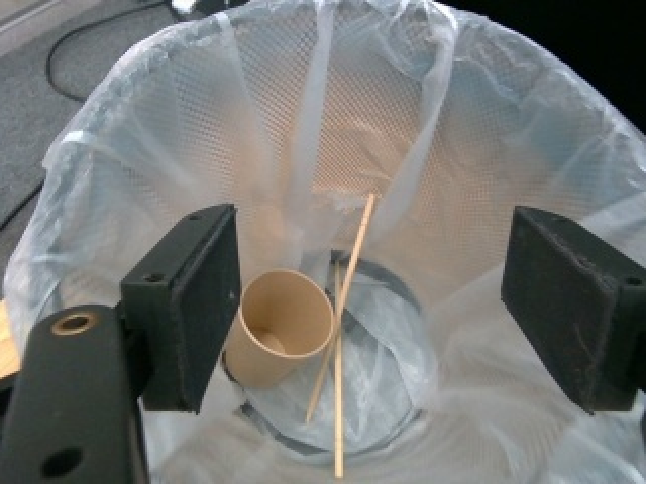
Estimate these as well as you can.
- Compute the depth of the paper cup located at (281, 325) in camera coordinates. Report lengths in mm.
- It's 378 millimetres away.
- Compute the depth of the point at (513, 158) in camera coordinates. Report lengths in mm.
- It's 230 millimetres away.
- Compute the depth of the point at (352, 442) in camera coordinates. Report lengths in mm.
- It's 357 millimetres away.
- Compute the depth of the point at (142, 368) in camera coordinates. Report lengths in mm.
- It's 77 millimetres away.
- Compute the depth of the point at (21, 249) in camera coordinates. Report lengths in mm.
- It's 139 millimetres away.
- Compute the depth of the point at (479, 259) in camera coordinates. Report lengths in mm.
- It's 290 millimetres away.
